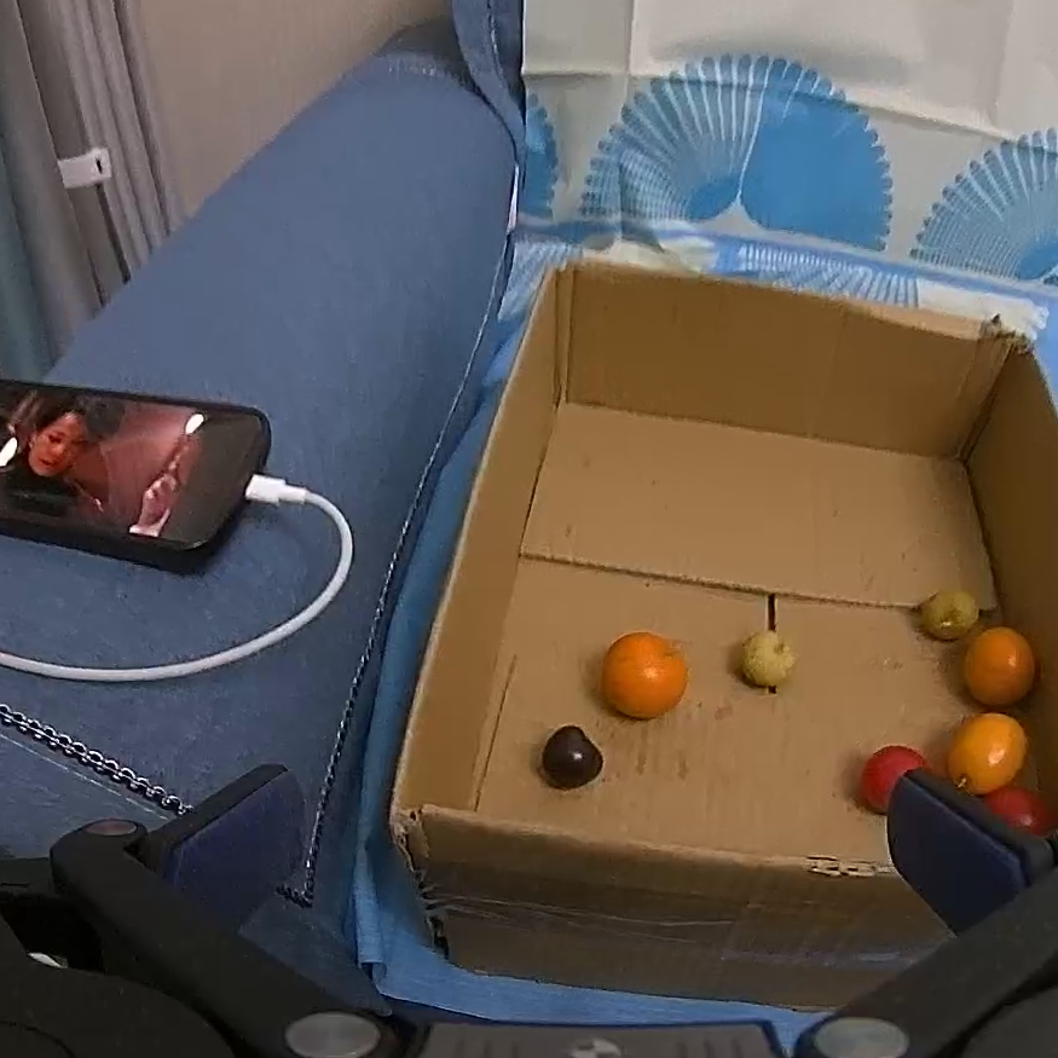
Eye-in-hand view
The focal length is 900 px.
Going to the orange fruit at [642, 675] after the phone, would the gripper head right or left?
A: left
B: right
B
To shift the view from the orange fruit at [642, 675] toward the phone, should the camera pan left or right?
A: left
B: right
A
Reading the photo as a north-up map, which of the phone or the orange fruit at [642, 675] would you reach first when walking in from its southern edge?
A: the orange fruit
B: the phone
A
